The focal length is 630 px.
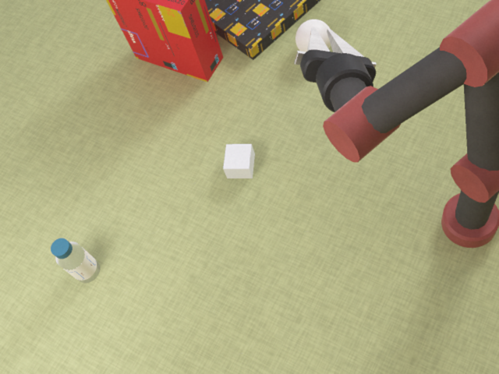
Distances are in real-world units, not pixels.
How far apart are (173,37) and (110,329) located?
51.6 cm

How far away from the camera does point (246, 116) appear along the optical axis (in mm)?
1147

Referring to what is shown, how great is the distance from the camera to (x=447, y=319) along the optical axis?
0.919 meters

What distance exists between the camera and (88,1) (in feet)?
4.455

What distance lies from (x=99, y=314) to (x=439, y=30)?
79.0 centimetres

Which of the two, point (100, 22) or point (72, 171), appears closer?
point (72, 171)

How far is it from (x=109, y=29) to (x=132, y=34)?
0.156 m

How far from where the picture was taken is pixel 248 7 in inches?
48.27

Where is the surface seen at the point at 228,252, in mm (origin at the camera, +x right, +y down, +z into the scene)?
(-34, 108, 1029)

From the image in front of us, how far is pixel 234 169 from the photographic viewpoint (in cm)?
106.2

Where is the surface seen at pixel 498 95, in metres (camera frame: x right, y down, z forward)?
(0.272, -0.100, 0.682)

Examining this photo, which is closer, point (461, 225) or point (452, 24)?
point (461, 225)

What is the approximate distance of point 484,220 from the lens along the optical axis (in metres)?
0.919

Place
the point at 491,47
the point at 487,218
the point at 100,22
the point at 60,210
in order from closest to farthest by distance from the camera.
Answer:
the point at 491,47 → the point at 487,218 → the point at 60,210 → the point at 100,22

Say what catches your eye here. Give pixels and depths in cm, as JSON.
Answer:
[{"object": "block", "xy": [238, 161], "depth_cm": 106.4}]

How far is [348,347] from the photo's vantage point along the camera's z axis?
0.926 metres

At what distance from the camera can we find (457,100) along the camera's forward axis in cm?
108.6

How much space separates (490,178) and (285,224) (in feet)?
1.166
